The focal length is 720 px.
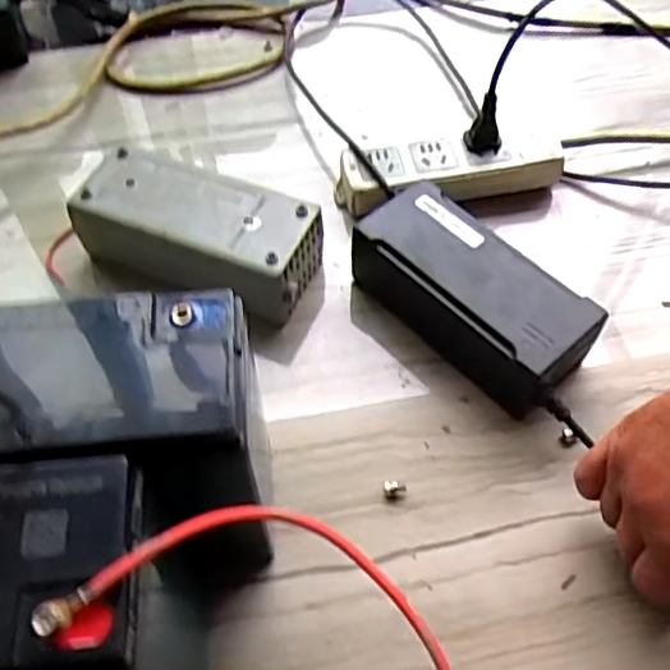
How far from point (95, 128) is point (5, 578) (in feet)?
1.549

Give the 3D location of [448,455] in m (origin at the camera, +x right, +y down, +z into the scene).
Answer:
(0.072, 0.077, 0.458)

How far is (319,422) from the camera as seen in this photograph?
0.474 m

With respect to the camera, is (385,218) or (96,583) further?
(385,218)

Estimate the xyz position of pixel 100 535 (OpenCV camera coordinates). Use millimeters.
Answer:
(-86, 73, 262)

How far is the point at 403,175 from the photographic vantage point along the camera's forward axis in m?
0.549

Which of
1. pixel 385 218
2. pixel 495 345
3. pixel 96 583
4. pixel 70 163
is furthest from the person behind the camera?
pixel 70 163

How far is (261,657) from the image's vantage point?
39.5cm

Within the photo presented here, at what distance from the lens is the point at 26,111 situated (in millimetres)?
690

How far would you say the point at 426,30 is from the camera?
0.697m

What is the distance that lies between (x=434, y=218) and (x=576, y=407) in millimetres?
158

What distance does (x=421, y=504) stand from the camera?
1.450 feet

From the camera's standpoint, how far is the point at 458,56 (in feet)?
2.407

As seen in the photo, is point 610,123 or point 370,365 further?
point 610,123

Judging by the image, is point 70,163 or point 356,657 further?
point 70,163

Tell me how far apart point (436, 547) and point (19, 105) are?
56.6 cm

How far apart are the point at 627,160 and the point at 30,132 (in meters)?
0.500

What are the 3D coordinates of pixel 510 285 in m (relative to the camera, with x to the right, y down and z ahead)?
(0.112, -0.031, 0.456)

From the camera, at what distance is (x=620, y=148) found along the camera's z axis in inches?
23.10

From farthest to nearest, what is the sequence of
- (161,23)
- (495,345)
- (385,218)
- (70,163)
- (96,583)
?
(161,23), (70,163), (385,218), (495,345), (96,583)

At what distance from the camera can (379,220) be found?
48.6cm

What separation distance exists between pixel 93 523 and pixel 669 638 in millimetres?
321

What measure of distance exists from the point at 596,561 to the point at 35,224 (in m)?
0.481
